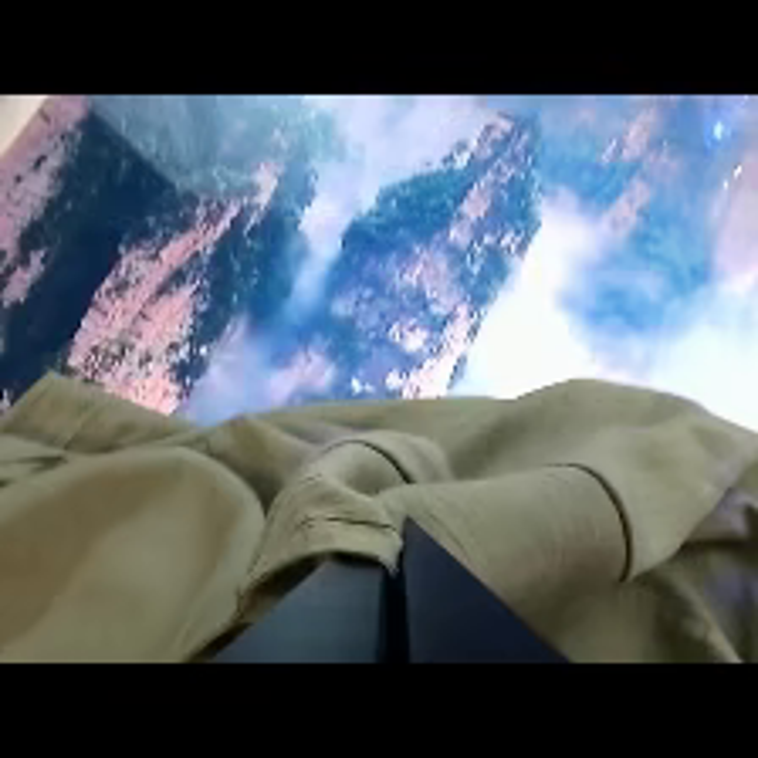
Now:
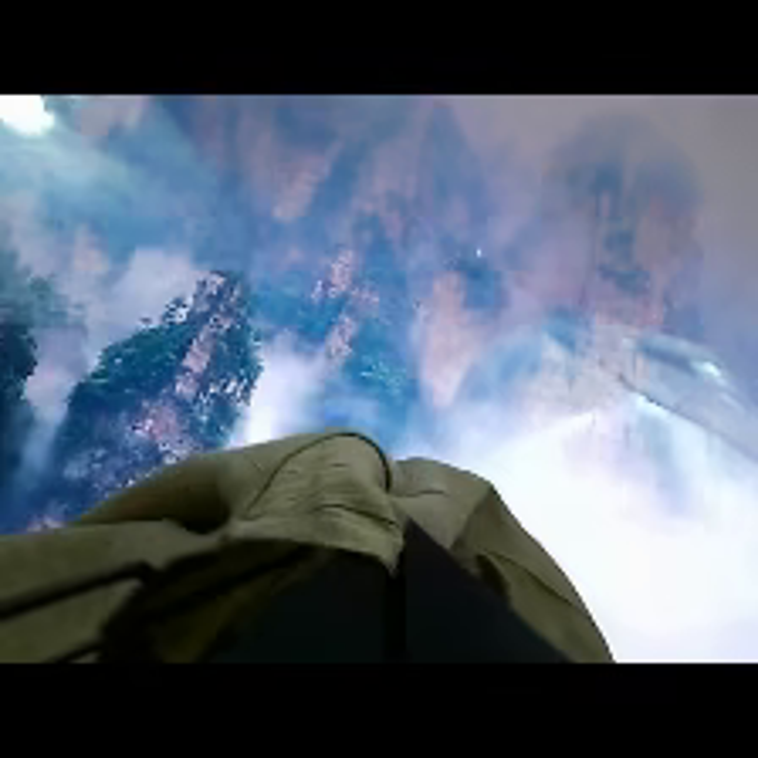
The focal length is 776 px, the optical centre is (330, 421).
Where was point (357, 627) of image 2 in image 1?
on the gripper
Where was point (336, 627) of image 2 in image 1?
on the gripper
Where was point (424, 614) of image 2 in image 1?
on the gripper
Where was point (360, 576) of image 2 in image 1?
on the gripper
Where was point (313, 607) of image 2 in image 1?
on the gripper
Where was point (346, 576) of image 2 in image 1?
on the gripper
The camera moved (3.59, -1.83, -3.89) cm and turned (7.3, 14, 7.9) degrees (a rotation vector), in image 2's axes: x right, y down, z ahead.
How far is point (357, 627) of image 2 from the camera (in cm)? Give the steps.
In image 1: it moves with the camera, so can't triangulate
Depth: about 11.3 cm
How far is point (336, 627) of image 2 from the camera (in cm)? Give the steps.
In image 1: it moves with the camera, so can't triangulate
Depth: about 11.2 cm
